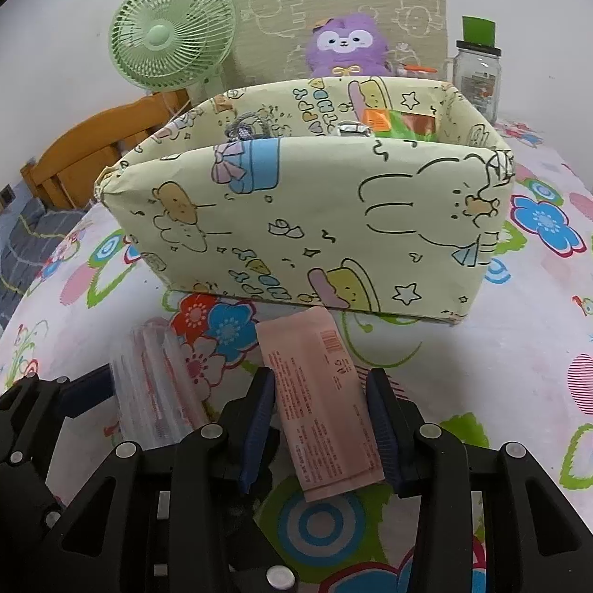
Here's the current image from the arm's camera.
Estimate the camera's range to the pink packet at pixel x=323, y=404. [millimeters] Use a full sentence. The pink packet at pixel x=323, y=404 lies at roughly 116 mm from the camera.
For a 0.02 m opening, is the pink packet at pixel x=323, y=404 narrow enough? nope
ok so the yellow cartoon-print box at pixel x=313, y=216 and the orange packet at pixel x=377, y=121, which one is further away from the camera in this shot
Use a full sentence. Measured from the camera, the farther of the yellow cartoon-print box at pixel x=313, y=216 and the orange packet at pixel x=377, y=121 is the orange packet.
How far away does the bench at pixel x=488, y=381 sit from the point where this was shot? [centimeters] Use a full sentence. Along the camera's viewing axis, the bench at pixel x=488, y=381 is 12.5 cm out.
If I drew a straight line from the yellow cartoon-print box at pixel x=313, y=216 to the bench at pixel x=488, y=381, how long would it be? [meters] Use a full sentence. The distance from the yellow cartoon-print box at pixel x=313, y=216 to the bench at pixel x=488, y=381 is 0.115 m.
